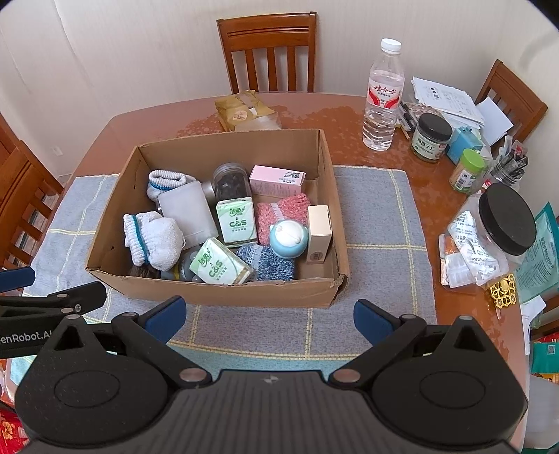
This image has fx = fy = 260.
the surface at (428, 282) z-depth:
30.9 centimetres
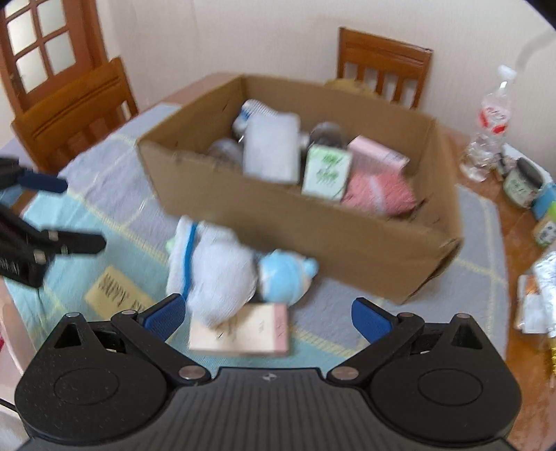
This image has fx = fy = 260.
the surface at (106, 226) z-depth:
28.5 centimetres
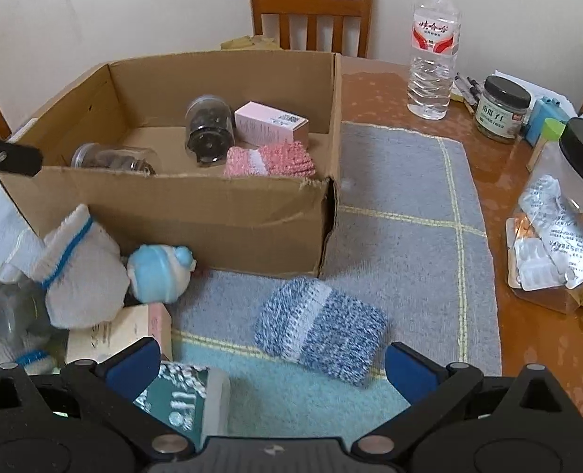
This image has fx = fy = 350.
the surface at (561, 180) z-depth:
21.3 centimetres
